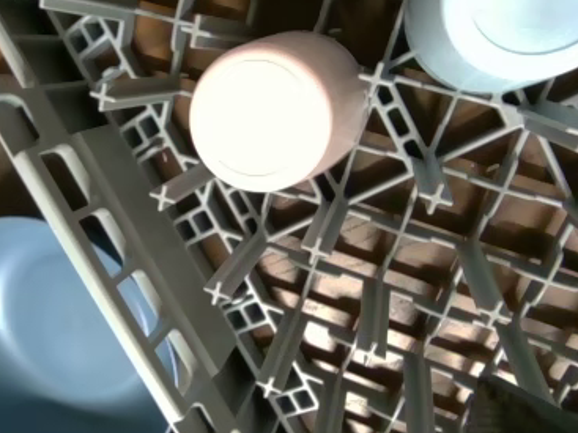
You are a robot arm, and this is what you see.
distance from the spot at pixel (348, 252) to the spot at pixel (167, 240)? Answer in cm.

roughly 11.1 cm

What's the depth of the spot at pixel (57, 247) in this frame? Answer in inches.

roughly 13.8 in

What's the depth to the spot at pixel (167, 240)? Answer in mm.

roughly 309 mm

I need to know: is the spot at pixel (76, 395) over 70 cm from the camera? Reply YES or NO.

NO

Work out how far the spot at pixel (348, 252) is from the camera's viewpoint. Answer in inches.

roughly 12.6 in

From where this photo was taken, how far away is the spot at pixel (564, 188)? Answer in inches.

roughly 10.7 in

